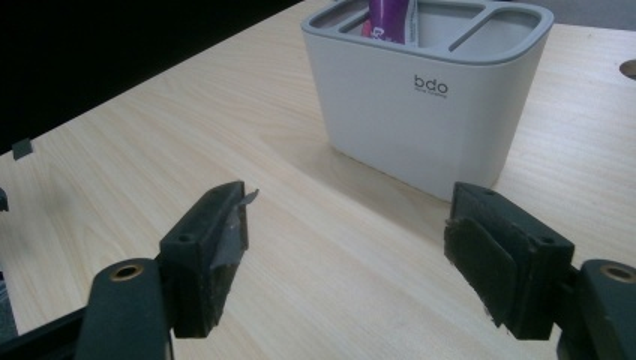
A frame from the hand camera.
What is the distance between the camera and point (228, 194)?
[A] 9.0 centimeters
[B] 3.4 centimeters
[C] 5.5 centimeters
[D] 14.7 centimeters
[A]
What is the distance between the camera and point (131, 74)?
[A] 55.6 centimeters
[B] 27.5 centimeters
[A]
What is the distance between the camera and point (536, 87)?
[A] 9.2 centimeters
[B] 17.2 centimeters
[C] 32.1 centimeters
[C]
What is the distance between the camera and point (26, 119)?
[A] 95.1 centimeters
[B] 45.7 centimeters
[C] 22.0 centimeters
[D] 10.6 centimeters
[B]
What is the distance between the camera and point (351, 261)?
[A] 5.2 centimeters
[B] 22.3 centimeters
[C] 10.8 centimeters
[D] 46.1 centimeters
[B]
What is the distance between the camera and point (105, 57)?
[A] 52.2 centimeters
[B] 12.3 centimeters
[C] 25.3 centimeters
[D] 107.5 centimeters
[A]
